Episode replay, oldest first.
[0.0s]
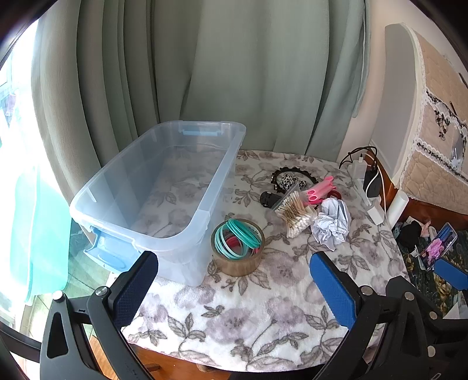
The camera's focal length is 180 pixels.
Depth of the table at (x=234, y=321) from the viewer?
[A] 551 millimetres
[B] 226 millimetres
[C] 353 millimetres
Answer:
[B]
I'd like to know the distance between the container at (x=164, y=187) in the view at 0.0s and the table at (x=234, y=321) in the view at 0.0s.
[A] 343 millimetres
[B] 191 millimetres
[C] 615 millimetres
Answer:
[A]
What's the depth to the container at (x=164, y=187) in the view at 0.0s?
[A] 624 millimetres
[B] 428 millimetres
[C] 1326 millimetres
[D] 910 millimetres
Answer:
[B]
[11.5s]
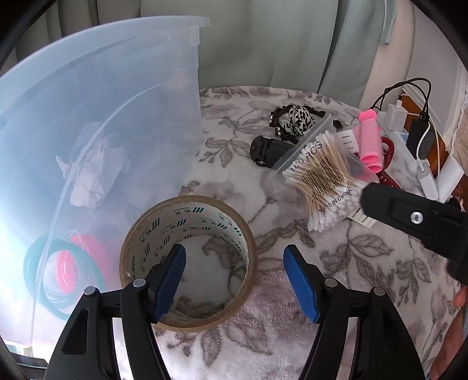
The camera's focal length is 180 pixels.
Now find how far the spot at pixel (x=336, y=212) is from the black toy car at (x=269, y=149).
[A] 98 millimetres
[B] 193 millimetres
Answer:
[A]
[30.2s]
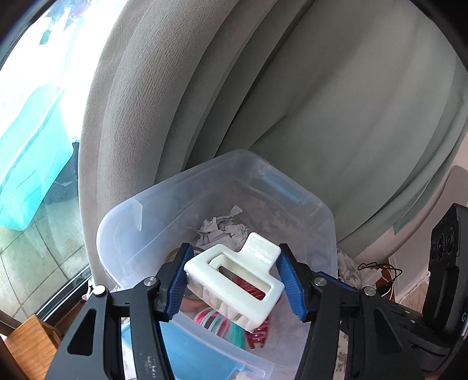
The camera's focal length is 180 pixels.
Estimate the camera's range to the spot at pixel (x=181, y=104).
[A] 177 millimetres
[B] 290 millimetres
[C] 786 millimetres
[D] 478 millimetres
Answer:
[A]
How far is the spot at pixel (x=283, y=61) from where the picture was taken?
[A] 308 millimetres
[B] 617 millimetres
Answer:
[A]
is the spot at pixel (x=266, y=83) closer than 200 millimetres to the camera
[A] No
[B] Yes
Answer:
[A]
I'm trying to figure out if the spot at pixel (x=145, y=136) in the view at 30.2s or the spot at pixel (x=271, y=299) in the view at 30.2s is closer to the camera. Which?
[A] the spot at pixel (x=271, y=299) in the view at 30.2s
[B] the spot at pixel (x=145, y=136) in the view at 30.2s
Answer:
[A]
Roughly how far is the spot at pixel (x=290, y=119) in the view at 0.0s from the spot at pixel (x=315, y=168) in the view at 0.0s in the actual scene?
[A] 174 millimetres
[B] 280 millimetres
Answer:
[A]
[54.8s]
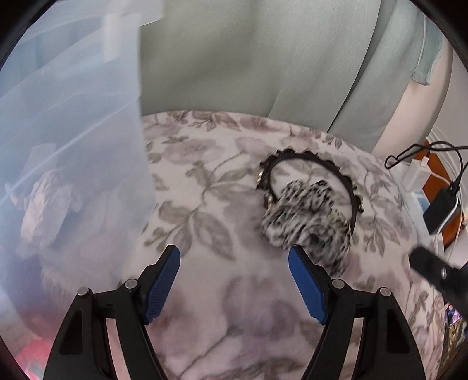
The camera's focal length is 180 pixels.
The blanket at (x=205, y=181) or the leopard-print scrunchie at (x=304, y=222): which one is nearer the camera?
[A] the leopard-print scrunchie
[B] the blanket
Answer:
[A]
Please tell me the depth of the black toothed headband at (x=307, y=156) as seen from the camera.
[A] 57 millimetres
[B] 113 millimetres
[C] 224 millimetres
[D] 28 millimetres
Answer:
[C]
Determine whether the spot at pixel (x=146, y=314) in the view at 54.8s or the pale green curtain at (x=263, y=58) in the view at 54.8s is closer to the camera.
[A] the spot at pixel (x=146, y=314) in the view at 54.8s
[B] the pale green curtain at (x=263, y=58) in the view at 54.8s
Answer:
[A]
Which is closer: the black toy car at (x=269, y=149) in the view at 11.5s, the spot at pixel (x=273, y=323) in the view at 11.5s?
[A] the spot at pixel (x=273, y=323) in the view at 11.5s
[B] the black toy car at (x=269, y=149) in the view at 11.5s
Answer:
[A]
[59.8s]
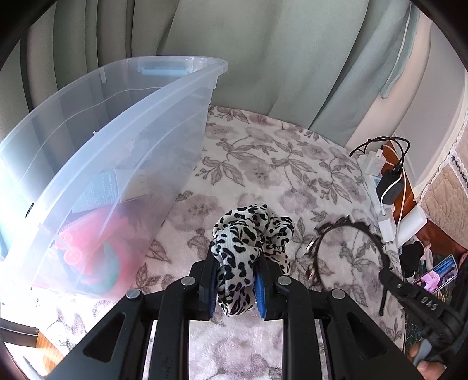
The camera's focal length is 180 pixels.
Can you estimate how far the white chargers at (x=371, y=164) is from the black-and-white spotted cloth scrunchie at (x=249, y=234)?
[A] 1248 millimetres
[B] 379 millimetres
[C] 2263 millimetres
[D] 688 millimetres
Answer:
[B]
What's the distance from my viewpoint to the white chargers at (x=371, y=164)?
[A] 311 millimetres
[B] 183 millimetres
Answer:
[A]
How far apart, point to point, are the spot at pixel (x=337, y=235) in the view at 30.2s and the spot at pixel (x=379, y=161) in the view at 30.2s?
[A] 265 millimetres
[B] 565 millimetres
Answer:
[A]
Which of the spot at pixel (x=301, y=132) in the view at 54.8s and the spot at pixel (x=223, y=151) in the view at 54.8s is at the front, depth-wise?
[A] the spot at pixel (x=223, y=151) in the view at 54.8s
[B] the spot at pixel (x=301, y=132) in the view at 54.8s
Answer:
[A]
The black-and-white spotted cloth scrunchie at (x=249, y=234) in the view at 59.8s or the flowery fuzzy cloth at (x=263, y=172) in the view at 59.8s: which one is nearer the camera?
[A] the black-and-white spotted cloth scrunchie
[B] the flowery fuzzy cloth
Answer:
[A]
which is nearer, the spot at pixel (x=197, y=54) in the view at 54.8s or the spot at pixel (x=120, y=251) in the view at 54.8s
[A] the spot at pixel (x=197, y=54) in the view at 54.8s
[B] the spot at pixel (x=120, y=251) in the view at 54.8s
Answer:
[B]
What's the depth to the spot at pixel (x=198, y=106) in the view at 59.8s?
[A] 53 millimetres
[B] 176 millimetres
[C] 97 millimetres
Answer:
[B]
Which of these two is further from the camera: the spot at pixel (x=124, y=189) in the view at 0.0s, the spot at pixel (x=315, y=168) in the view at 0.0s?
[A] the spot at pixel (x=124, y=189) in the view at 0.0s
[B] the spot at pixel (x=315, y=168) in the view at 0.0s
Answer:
[B]
